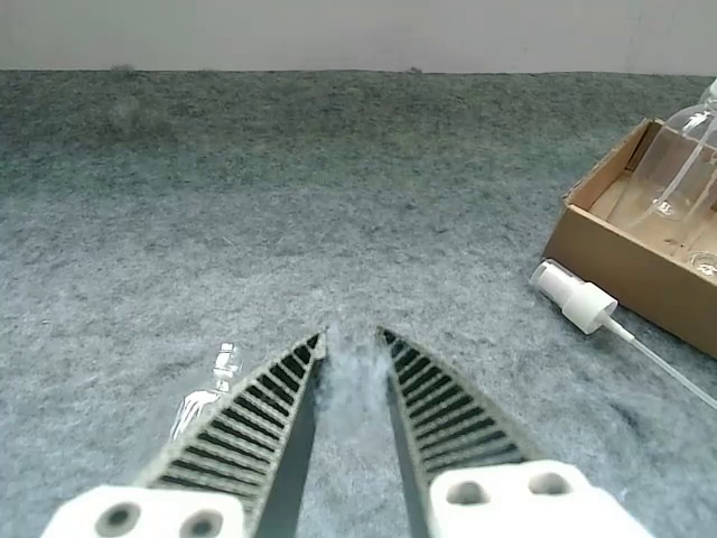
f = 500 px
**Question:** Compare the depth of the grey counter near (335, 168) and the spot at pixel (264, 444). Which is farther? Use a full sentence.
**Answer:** Given the grey counter near (335, 168) and the spot at pixel (264, 444), the farther one from the lens is the grey counter near (335, 168).

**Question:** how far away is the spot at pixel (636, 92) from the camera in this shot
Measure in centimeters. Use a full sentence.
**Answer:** Looking through the camera, the spot at pixel (636, 92) is about 56.3 cm away.

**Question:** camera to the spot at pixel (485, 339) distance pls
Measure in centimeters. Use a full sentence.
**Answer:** The camera sees the spot at pixel (485, 339) at a depth of 27.3 cm.

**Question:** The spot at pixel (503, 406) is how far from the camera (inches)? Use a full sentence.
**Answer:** In this image, the depth of the spot at pixel (503, 406) is roughly 9.6 in.

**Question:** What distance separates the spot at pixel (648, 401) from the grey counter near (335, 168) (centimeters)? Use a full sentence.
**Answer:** The distance separating the spot at pixel (648, 401) and the grey counter near (335, 168) is roughly 24.6 cm.

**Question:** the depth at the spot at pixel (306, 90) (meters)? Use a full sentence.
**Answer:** Seen from the camera, the spot at pixel (306, 90) lies at a depth of 0.460 m.

